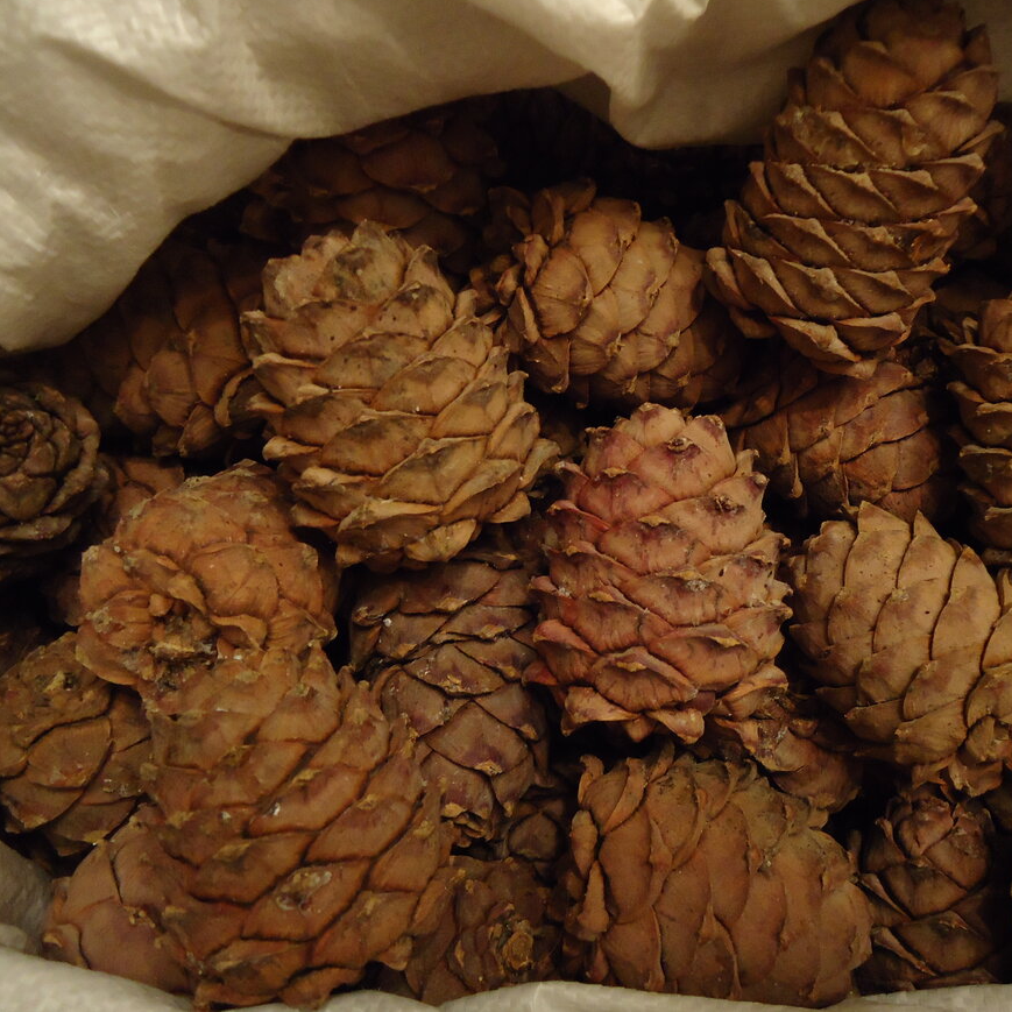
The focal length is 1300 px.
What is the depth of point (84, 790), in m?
0.285
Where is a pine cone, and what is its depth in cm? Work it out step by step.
Location: (862, 182)
Opposite edges: (792, 344), (940, 4)
Apparent size = sqrt((940 - 792)^2 + (344 - 4)^2) = 371 px
Real size: about 8.0 cm
Depth = focal length * real size / apparent size = 1300 * 8.0 / 371 = 28.0 cm
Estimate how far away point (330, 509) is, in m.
0.270
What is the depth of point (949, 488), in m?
0.321
